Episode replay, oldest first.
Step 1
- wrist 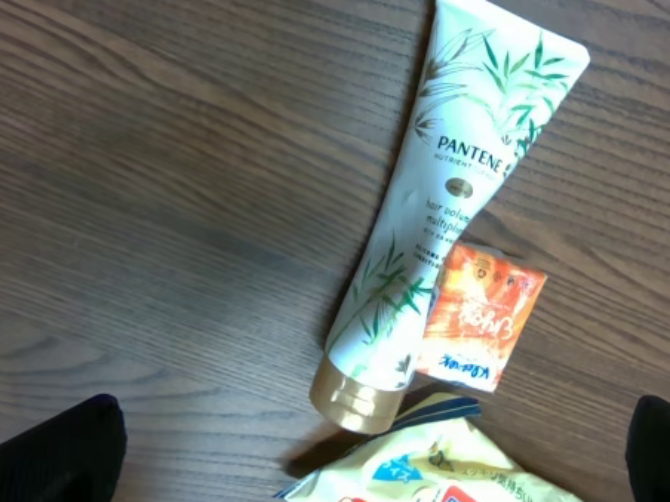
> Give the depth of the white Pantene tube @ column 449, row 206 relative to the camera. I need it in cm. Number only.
20.8
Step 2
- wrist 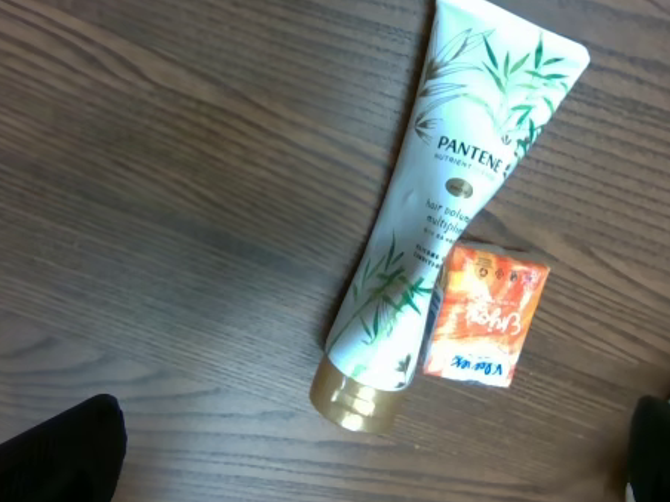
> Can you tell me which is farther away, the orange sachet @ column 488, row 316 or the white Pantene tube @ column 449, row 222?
orange sachet
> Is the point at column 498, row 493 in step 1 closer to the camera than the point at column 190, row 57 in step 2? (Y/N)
N.
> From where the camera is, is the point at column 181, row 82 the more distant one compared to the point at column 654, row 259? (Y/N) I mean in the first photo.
N.
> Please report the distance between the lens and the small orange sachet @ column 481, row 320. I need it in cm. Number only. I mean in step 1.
24.7
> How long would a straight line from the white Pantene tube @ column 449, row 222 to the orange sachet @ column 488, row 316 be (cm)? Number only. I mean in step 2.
6.6
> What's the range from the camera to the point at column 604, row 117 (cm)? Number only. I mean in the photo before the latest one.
24.5
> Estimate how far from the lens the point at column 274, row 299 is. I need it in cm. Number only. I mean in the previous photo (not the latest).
27.2
